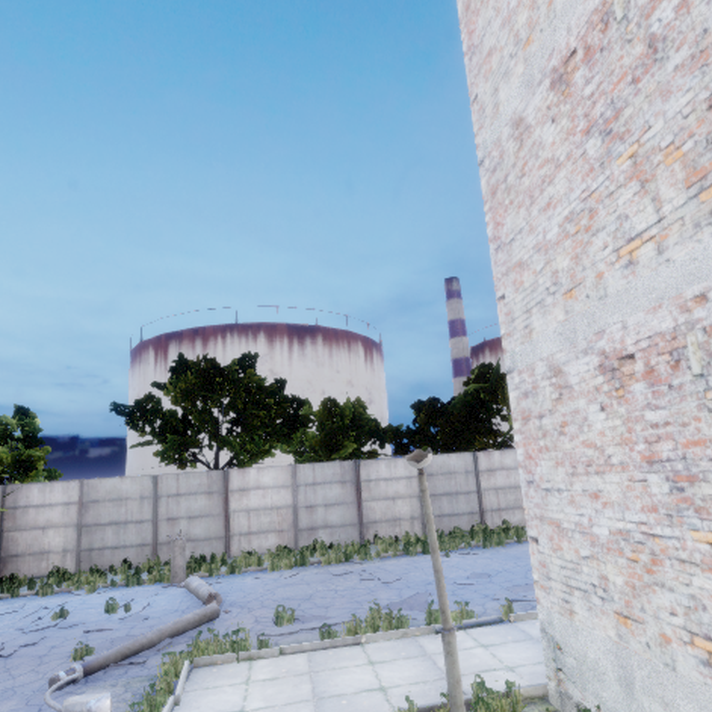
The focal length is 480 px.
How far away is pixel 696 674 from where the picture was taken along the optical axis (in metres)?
3.86

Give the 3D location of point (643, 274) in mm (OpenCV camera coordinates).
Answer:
(2672, -751, 4408)

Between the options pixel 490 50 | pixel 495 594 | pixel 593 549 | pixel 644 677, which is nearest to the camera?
pixel 644 677

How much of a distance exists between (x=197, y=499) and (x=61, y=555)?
552 cm

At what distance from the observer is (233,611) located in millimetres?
12010

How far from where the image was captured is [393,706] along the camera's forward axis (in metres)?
6.40

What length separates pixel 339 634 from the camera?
9.58 meters

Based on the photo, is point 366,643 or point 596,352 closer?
point 596,352

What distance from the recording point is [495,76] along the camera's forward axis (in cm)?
736

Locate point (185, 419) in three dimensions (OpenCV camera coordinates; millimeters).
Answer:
(-9110, 3453, 26253)

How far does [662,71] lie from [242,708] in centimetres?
897

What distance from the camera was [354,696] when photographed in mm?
6821

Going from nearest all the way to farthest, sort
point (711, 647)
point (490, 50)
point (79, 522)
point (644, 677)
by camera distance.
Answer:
point (711, 647) → point (644, 677) → point (490, 50) → point (79, 522)

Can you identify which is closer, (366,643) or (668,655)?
(668,655)

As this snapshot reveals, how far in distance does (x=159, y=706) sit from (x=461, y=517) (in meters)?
17.6

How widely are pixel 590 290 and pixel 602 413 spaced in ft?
4.35

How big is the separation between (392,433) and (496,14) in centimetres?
2205

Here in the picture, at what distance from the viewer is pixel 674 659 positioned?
4.08 meters

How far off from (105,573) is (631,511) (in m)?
19.2

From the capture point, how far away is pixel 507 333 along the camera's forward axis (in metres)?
7.13

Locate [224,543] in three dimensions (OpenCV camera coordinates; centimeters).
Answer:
(-557, 803, 2064)

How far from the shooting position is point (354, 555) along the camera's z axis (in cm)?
1880
